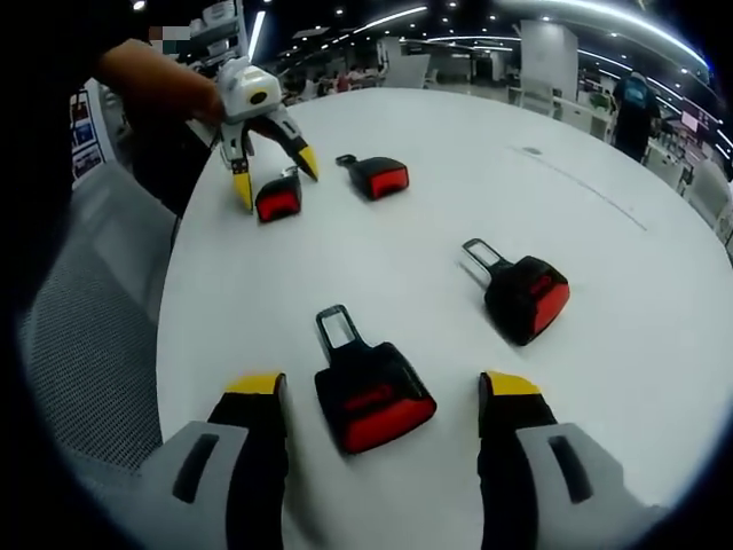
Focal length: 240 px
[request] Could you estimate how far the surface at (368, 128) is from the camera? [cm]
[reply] 50.4 cm
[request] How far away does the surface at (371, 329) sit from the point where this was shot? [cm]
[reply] 14.9 cm
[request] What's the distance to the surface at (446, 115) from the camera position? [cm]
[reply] 56.0 cm
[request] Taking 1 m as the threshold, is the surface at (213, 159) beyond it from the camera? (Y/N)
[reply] N
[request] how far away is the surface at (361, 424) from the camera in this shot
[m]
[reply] 0.089 m
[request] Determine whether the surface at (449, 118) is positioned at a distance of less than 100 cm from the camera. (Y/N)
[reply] Y
